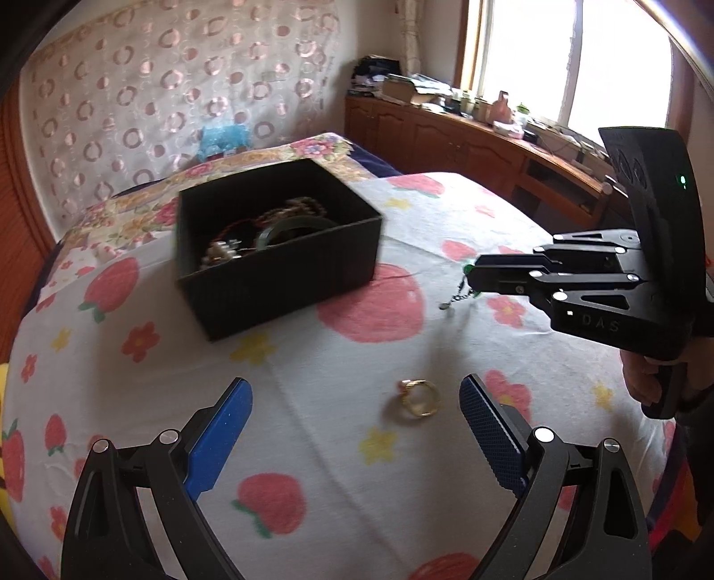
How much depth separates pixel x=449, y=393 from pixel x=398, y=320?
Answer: 3.4 centimeters.
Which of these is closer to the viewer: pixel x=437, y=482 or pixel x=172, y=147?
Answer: Pixel x=437, y=482.
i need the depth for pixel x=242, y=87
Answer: 131.9 centimeters.
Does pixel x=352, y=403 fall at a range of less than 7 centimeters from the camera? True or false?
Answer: False.
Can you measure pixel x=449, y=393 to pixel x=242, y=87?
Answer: 209.8 centimeters.
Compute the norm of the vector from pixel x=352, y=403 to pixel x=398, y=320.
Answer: 6.6 centimeters.
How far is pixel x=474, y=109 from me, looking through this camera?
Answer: 127.2 centimeters.
